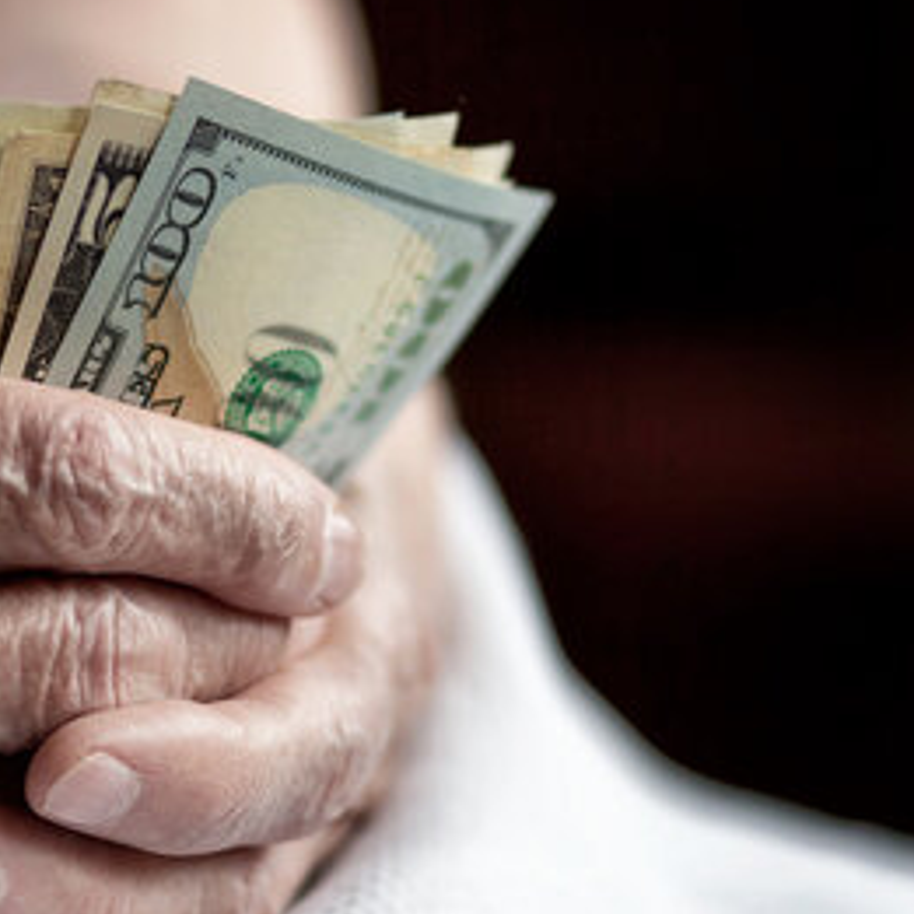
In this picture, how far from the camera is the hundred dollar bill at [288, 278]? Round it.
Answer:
41 cm
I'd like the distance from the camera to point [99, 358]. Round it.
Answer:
40 cm
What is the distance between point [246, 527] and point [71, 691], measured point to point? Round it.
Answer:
4 cm
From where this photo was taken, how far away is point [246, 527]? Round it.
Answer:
38 cm
